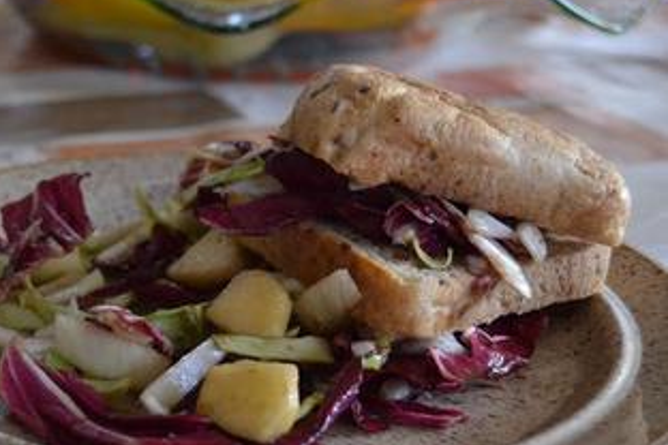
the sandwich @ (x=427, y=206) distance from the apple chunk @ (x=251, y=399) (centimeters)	9.9
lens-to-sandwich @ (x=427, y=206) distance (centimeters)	69.1
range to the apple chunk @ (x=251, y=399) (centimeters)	63.2
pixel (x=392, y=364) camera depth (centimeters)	67.2
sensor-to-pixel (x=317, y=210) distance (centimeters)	70.8
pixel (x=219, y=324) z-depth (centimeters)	67.6
